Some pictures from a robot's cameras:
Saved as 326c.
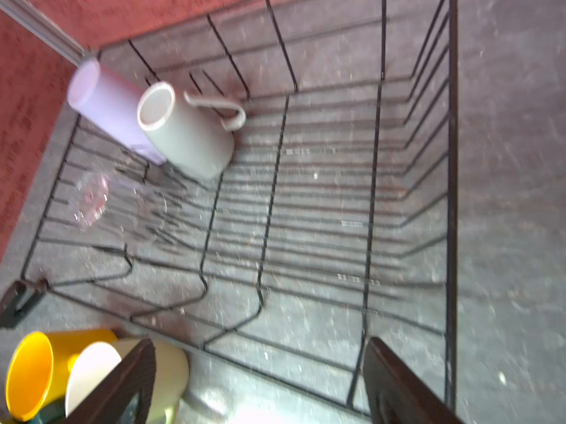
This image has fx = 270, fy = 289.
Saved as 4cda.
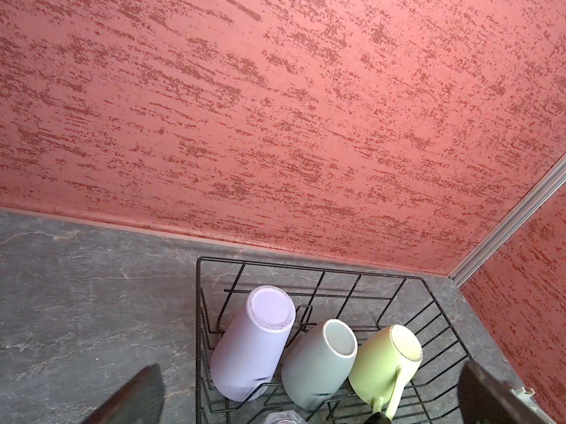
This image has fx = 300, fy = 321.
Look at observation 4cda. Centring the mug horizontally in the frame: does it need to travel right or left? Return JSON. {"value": "left"}
